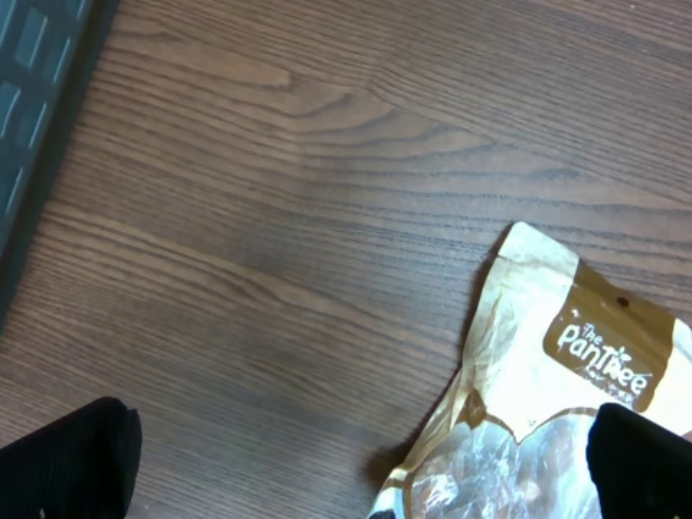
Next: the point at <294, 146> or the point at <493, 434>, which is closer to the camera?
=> the point at <493, 434>
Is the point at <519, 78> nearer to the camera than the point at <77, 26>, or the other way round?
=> the point at <77, 26>
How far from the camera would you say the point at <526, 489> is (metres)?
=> about 0.25 m
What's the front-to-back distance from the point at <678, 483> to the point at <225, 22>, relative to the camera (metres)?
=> about 0.22 m
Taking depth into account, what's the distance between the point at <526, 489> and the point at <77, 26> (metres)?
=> about 0.35 m
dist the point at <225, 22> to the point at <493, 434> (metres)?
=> about 0.29 m
